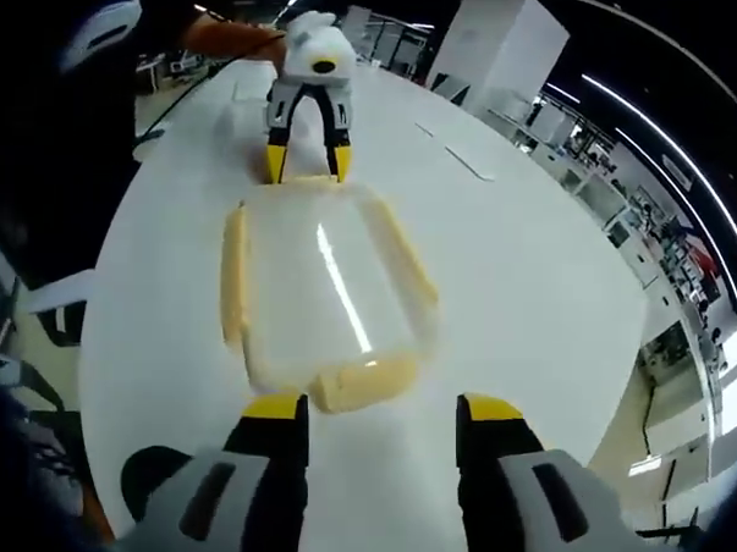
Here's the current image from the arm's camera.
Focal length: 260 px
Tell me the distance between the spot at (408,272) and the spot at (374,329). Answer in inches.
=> 2.5 in
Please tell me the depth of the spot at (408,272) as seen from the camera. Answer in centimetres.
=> 22.0 cm
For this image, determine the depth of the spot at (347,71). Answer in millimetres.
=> 216 mm
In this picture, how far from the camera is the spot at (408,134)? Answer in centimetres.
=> 47.7 cm
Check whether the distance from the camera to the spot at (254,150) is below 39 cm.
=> yes
